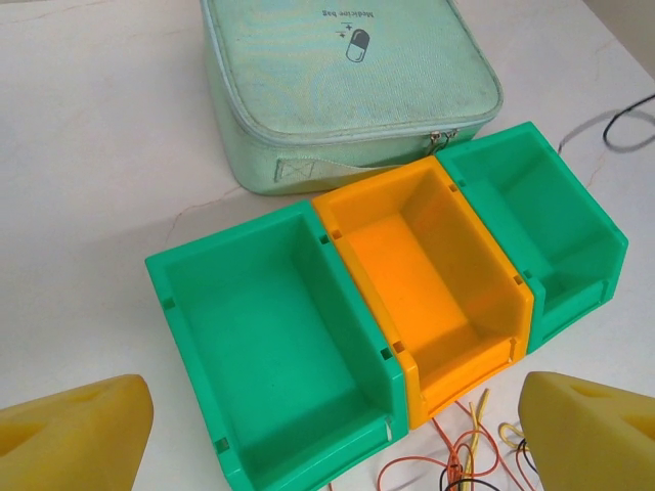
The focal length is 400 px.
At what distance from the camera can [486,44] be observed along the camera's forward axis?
548mm

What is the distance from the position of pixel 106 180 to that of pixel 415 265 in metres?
0.289

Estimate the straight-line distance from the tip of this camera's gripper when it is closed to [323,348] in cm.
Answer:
24.0

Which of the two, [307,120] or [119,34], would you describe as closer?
[307,120]

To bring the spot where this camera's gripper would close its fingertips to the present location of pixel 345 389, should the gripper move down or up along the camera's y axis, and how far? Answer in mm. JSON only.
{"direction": "down", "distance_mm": 79}

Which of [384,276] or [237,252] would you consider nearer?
[237,252]

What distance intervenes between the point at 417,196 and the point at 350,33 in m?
0.163

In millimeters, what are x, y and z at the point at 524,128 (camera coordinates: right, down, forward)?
(185, -110, 377)

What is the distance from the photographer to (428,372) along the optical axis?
33.6 centimetres

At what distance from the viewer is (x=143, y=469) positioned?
27.4 centimetres

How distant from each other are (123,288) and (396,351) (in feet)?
0.720

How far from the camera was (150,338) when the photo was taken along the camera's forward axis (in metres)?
0.310

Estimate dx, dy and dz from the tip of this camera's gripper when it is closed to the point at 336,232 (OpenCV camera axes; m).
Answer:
(0.004, -0.044, 0.196)

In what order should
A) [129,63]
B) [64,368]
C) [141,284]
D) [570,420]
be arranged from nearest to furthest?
[570,420] → [64,368] → [141,284] → [129,63]

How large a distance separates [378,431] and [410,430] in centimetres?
3.0

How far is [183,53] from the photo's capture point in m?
0.434

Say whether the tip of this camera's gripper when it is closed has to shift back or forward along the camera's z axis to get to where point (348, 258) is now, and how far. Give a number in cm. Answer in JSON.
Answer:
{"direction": "forward", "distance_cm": 18.9}

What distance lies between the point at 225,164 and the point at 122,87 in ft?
0.444

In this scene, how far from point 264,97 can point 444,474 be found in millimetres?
326

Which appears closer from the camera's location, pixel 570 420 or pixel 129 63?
pixel 570 420

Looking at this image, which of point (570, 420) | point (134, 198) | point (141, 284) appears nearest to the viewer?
point (570, 420)

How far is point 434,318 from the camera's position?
358mm

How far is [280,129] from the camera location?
30.5 cm

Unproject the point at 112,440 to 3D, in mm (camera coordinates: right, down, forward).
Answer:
(-43, 39, 79)

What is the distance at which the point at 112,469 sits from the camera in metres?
0.079

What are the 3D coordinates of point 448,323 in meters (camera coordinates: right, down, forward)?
(0.108, 0.070, 0.359)

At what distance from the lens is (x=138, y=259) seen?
0.333 metres
